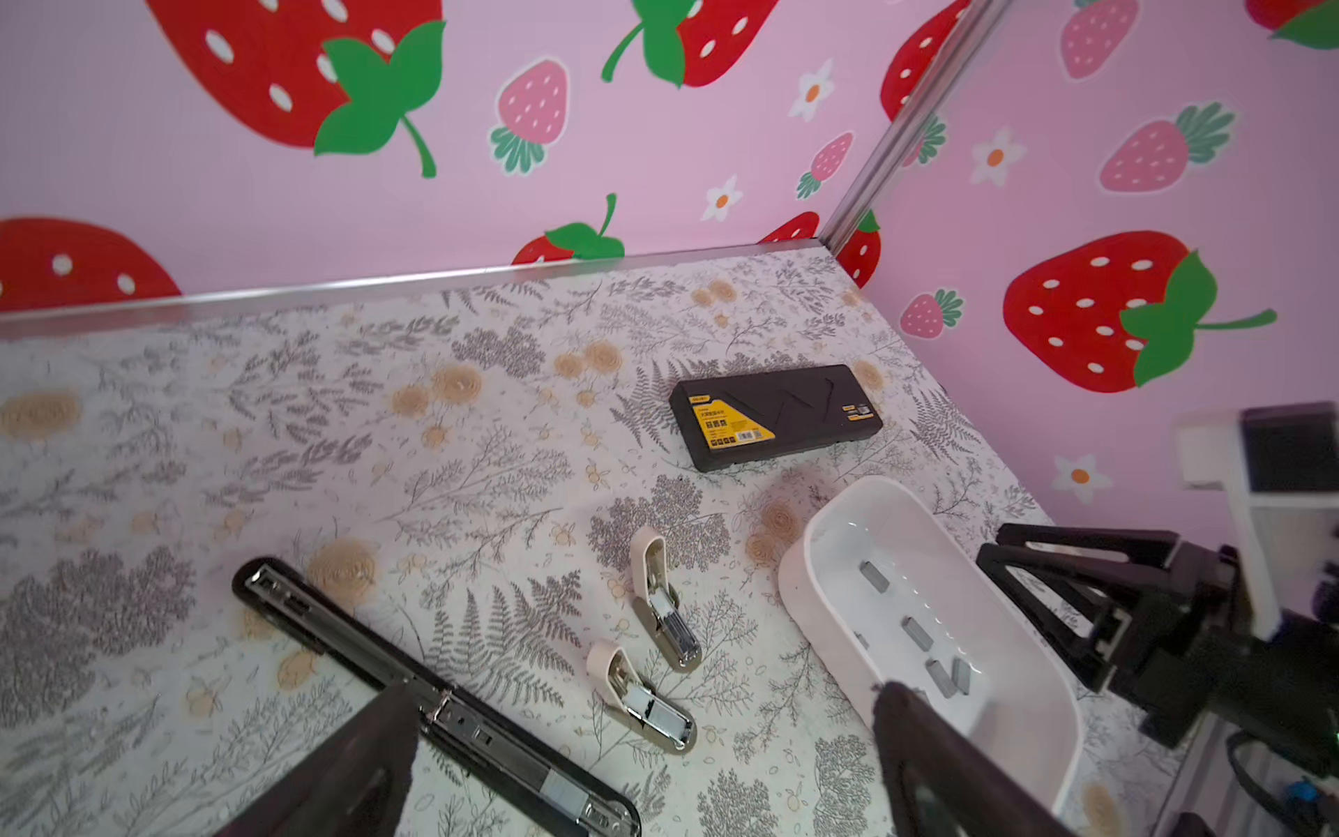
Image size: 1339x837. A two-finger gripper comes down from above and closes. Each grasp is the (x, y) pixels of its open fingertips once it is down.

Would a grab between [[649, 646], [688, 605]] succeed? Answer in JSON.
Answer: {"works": true}

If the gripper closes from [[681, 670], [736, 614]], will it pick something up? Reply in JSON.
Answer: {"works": false, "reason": "off_balance"}

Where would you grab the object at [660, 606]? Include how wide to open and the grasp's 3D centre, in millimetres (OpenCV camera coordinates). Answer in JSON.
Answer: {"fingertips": [[640, 627], [683, 589]], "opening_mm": 47, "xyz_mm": [9, 122, 363]}

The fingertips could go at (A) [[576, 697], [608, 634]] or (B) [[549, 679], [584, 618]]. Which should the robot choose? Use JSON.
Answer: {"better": "A", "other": "slips"}

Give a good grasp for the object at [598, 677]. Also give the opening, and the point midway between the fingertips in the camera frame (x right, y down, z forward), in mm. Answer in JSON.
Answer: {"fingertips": [[628, 735], [649, 675]], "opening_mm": 38, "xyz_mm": [-8, 173, 327]}

